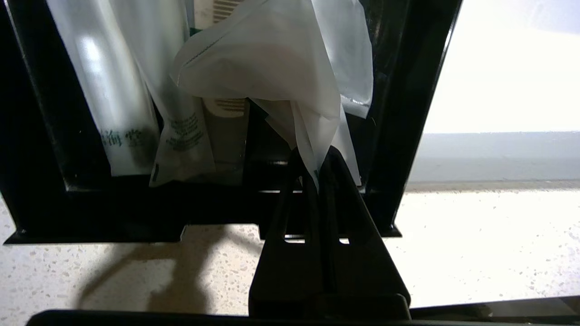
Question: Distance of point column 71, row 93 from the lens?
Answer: The estimated depth of point column 71, row 93 from the camera is 155 mm.

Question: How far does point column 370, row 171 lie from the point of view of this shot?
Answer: From the lens, point column 370, row 171 is about 197 mm away.

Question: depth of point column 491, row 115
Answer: In camera coordinates, point column 491, row 115 has a depth of 348 mm.

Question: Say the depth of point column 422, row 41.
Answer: The depth of point column 422, row 41 is 142 mm.

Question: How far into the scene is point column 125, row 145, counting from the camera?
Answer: Seen from the camera, point column 125, row 145 lies at a depth of 154 mm.

